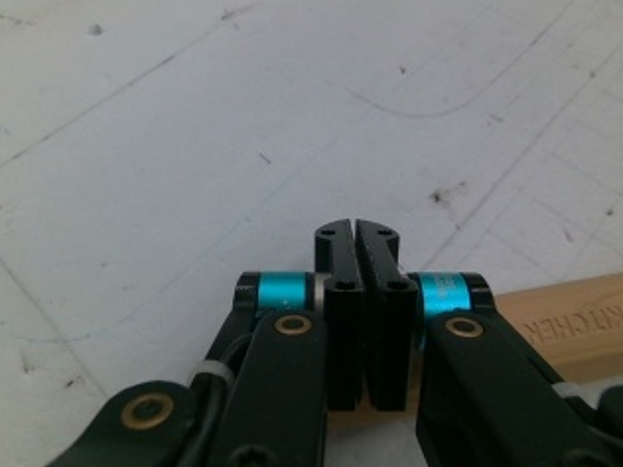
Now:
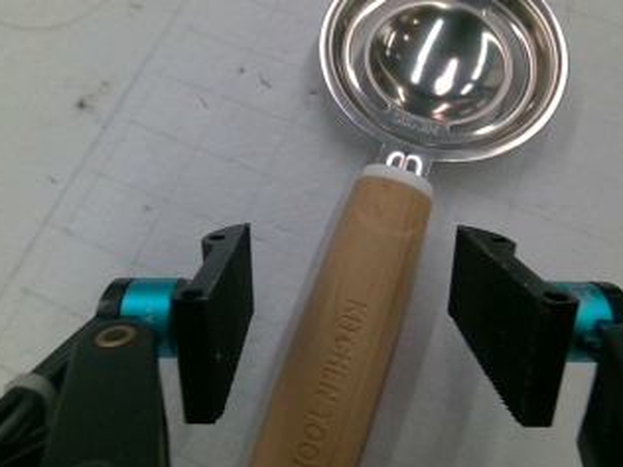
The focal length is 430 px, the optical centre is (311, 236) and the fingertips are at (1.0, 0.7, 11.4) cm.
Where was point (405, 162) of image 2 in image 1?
out of view
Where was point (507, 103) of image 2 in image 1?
out of view
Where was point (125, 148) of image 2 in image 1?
[480, 257]
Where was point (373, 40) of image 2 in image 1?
out of view
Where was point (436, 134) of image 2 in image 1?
out of view
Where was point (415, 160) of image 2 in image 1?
out of view
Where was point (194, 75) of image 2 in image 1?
[557, 203]
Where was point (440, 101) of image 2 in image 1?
out of view
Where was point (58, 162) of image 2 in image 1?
[407, 248]
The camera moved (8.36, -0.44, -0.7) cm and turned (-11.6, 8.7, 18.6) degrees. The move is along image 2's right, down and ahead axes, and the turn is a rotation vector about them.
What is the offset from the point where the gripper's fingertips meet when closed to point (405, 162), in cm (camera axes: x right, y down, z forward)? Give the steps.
Same point in image 1: out of view, so can't triangulate
Depth by eye ≈ 12.2 cm
Right of the camera = (x - centre x) × depth / focal length = (405 - 311) × 12.2 / 430 = 2.7 cm
Down from the camera = (y - centre y) × depth / focal length = (162 - 236) × 12.2 / 430 = -2.1 cm
From the fingertips = (right, down, depth) - fingertips = (2.7, -2.1, 12.2) - (1.0, 0.7, 11.4) = (1.7, -2.8, 0.8) cm
Between the fingers? no
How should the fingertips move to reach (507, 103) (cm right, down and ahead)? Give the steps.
Same point in image 1: out of view, so can't triangulate
Depth by eye ≈ 12.8 cm
Right of the camera = (x - centre x) × depth / focal length = (507 - 311) × 12.8 / 430 = 5.8 cm
Down from the camera = (y - centre y) × depth / focal length = (103 - 236) × 12.8 / 430 = -4.0 cm
From the fingertips = (right, down, depth) - fingertips = (5.8, -4.0, 12.8) - (1.0, 0.7, 11.4) = (4.8, -4.7, 1.4) cm
Between the fingers? no
